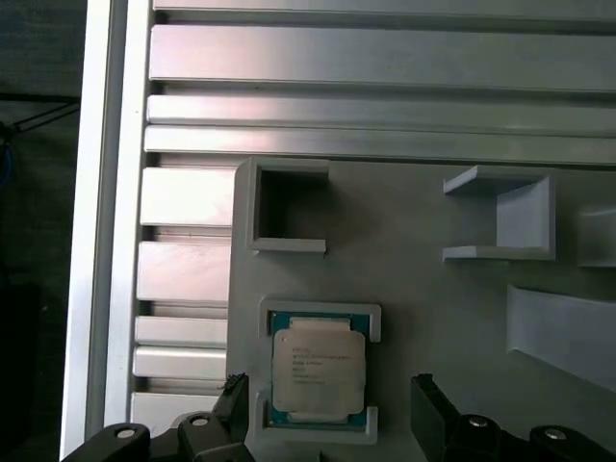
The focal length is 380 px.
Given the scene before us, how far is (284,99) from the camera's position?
0.207 meters

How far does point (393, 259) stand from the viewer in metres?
0.194

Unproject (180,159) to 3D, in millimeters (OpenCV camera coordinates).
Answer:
(-69, -41, 209)

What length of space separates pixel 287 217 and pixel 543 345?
13.0 centimetres

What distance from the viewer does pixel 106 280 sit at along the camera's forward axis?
0.205 meters

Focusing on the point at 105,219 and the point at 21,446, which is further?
the point at 21,446

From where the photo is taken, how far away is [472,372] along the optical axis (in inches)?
7.48

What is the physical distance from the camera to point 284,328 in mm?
181

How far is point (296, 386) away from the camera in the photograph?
17.6cm

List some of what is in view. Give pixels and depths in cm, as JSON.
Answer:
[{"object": "cpu", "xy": [318, 366], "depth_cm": 17.6}]

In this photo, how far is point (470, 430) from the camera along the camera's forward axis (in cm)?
10.4

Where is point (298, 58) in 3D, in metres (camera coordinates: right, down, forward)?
(-0.004, -0.096, 0.206)

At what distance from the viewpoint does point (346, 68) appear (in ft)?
0.675

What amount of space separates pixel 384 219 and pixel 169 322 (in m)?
0.124

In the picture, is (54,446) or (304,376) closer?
(304,376)

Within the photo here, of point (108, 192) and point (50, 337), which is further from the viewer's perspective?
point (50, 337)

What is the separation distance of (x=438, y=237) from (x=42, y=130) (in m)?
1.243

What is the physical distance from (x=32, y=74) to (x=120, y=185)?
1.217m
